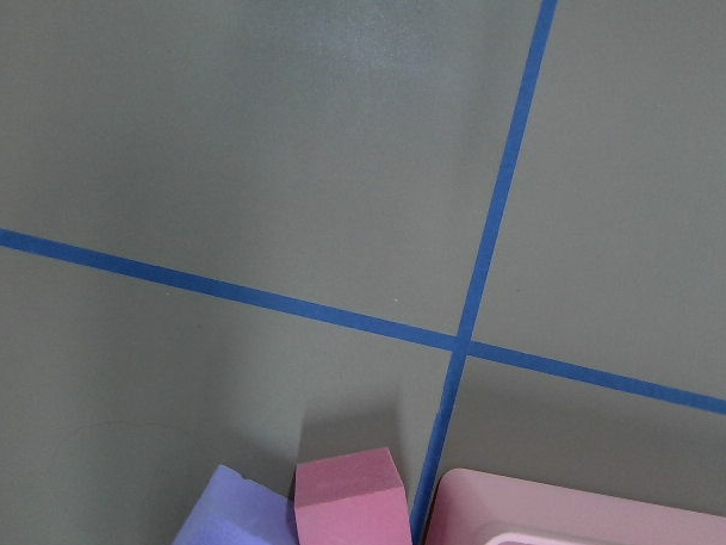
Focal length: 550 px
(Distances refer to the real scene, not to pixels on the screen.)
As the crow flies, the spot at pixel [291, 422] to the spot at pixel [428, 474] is 4 inches.
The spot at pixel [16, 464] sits 13 inches from the camera.
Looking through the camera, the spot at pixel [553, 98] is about 14 inches away.
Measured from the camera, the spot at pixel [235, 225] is 13 inches away.
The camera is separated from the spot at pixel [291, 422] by 14 inches.
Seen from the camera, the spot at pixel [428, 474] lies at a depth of 14 inches.
